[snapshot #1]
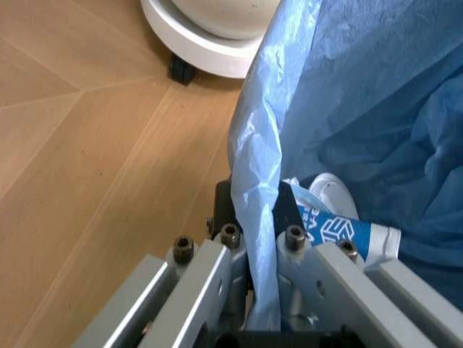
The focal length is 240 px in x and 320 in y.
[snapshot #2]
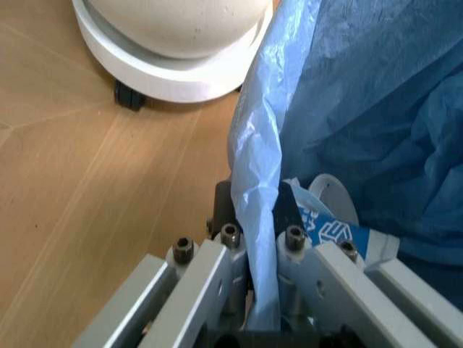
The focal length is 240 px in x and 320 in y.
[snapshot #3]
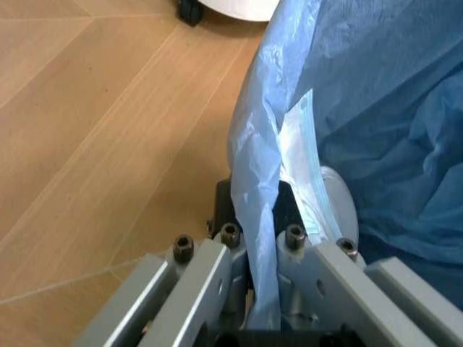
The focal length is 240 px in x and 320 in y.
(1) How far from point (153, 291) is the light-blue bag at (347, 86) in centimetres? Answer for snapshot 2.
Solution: Roughly 18.9 centimeters.
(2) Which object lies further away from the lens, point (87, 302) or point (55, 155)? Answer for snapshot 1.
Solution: I'd go with point (55, 155).
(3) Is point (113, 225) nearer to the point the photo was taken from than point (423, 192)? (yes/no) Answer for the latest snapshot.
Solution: no
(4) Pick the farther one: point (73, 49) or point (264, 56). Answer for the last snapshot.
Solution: It's point (73, 49).
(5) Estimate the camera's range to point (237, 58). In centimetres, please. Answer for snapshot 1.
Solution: I'd estimate 45.4 centimeters.
